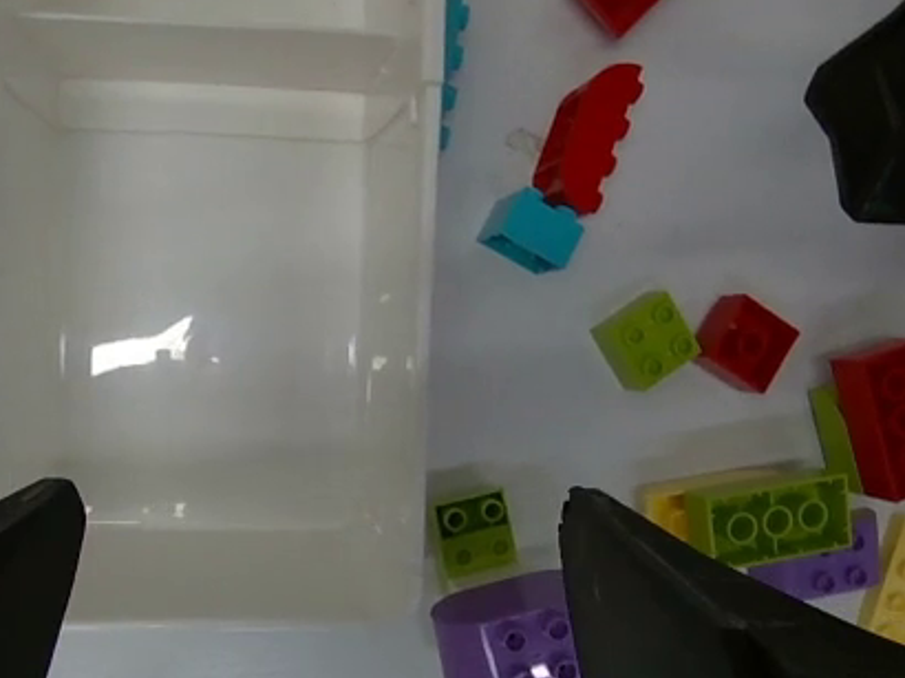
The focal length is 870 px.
Pushing it toward the image centre, which direction does the white tray located at column 208, row 80 go: right or left?

Right.

Hand placement for shoving the small cube located at column 537, row 235 away from the gripper: right or left side of it, from the camera's view?

Left.

Which way, left or right, should a helper shove the small cube located at column 537, row 235, as seen by the camera, so the gap between it and the gripper shrinks?

Left.

